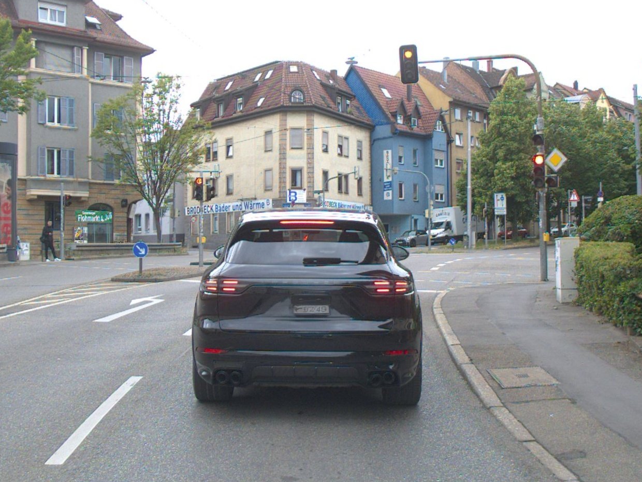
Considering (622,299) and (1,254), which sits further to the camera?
(1,254)

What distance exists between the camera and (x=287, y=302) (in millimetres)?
6603

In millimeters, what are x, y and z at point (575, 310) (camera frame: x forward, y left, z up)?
(13046, -3935, -1015)

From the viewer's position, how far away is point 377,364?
656cm

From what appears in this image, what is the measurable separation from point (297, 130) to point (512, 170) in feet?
59.2

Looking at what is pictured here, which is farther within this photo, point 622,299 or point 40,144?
point 40,144

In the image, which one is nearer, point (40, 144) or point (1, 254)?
point (1, 254)

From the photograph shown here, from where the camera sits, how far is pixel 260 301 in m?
6.57

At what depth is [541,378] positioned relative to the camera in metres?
7.96

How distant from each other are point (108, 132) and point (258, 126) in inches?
698

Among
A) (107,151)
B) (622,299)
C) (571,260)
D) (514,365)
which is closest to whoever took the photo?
(514,365)

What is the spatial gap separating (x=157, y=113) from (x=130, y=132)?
2.29 metres

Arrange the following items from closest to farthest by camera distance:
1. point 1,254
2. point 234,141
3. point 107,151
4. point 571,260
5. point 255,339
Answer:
1. point 255,339
2. point 571,260
3. point 1,254
4. point 107,151
5. point 234,141

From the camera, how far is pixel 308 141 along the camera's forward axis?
230ft

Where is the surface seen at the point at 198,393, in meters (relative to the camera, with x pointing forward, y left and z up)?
(7.45, 1.09, -1.29)

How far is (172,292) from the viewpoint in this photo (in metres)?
18.6

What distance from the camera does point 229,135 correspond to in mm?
75877

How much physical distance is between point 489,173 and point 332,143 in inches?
560

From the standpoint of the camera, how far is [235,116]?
7457 centimetres

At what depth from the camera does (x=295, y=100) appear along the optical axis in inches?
2774

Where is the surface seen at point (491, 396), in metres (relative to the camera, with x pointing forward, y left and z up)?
(7.50, -1.51, -1.32)

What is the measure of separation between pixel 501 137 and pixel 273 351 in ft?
203

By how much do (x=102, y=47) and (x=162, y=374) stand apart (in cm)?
5219
